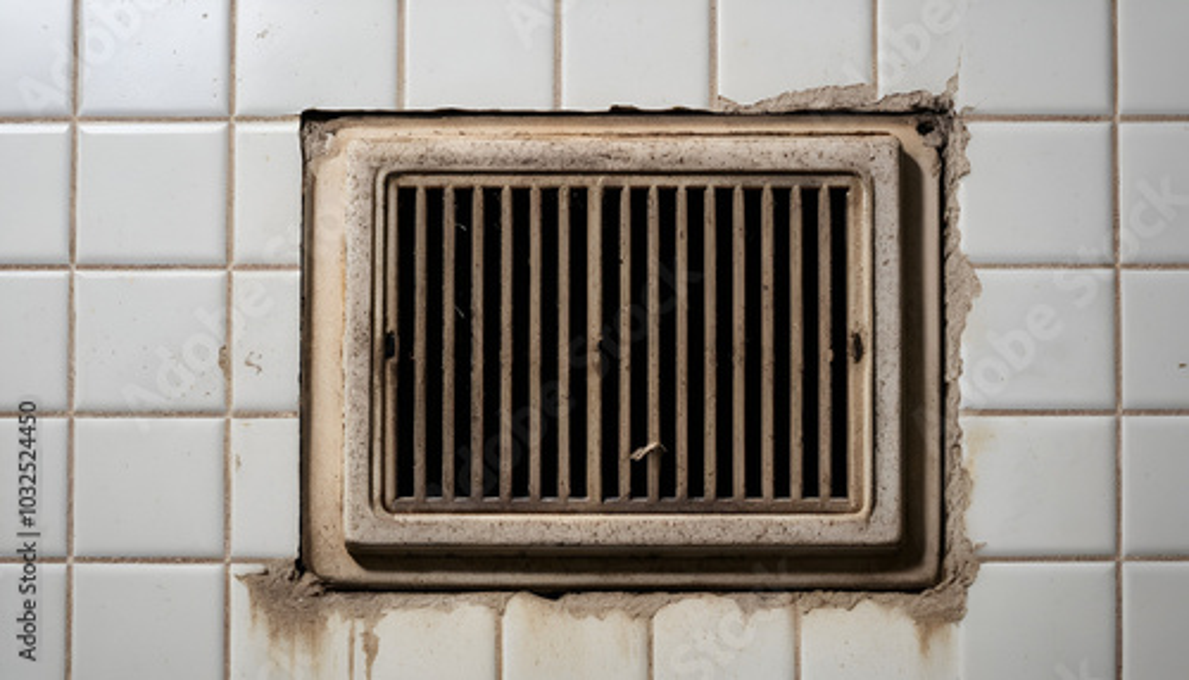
Q1. Estimate the camera's range to the beige vent border. Give it in millimetres.
A1. about 873mm

Q2. how far away is the metal vent cover from the camera in this shot
Give it in millimetres.
A2. about 881mm

Q3. Can you tell how far the square ceramic tile seen at 1037,193 is from the camera in millimetres?
A3. about 898mm

Q4. From the camera, how far is the vent grille in millimetres?
A4. about 881mm

Q5. How far off is the surface at 914,193 from whoever took this picture in millimetres?
A5. about 899mm

Q6. Is the surface at 714,124 nearer than 400mm to the camera or not? Return a boolean.
A6. false

Q7. distance camera the surface at 412,471
Give it in millimetres.
A7. about 896mm

Q8. Compute the depth of the surface at 845,82 in camera coordinates. Give it in millimetres.
A8. about 902mm

